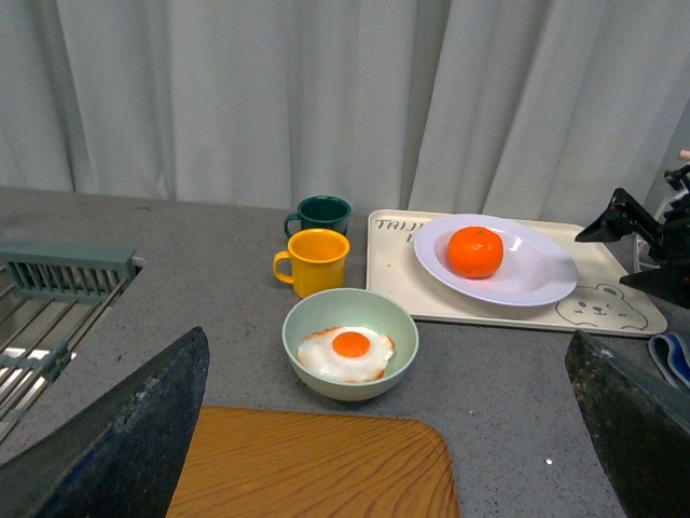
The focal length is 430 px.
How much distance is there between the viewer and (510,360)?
0.48 m

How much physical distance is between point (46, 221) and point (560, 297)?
780 millimetres

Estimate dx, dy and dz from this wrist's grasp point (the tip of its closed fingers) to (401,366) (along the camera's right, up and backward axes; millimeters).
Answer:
(44, -78, -309)

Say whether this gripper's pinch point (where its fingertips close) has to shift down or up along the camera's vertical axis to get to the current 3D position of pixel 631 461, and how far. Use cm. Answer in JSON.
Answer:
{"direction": "down", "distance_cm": 1.8}

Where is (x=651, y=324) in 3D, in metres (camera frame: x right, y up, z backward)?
(0.392, -0.075, -0.543)

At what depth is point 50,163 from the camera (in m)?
0.74

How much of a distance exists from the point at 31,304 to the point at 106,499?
0.68 m

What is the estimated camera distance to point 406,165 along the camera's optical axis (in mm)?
711

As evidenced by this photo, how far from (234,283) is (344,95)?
0.32 meters

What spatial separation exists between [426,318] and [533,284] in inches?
7.24

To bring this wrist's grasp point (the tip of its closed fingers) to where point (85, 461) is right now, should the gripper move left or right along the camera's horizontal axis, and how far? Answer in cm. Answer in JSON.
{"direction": "left", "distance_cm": 4.7}

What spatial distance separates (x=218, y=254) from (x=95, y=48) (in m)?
0.35

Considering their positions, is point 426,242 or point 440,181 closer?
point 426,242

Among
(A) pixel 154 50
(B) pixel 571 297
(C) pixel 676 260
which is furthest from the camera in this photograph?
(A) pixel 154 50

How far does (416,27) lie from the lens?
1.933 feet

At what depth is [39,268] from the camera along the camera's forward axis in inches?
24.34

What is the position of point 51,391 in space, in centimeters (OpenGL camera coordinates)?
(-28.5, -12.2, -41.4)

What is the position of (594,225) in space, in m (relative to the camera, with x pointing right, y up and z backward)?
(0.299, 0.048, -0.510)

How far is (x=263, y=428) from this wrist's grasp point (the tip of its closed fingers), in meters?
0.31

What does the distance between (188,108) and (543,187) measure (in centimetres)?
57.9

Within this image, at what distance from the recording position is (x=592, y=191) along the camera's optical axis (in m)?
0.70

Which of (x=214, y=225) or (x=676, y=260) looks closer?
(x=676, y=260)

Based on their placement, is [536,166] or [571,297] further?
[536,166]

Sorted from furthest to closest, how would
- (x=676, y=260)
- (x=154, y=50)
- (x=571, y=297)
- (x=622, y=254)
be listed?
1. (x=622, y=254)
2. (x=154, y=50)
3. (x=571, y=297)
4. (x=676, y=260)

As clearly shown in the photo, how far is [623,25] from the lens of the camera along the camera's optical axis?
1.842ft

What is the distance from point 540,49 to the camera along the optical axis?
572 millimetres

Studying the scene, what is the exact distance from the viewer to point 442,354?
0.48 m
